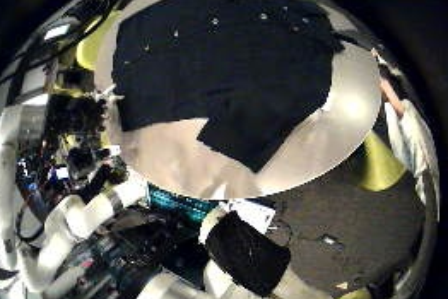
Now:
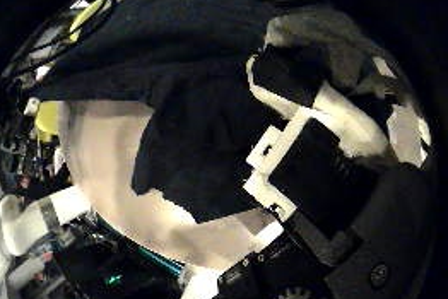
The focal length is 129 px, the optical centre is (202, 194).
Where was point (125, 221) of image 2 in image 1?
[185, 183]
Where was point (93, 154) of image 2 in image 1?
[157, 148]
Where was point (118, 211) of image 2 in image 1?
[180, 178]
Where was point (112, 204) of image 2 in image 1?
[174, 175]
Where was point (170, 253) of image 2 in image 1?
[215, 195]
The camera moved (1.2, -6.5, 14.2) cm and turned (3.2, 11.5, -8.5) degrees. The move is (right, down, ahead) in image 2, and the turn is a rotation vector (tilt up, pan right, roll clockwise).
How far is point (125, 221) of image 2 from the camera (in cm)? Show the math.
Match in image 1: (185, 183)
Lens distortion: too large to triangulate
Depth ≈ 18.2 cm
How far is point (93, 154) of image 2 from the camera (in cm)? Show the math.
Match in image 1: (157, 148)
Lens distortion: too large to triangulate
Depth ≈ 16.4 cm
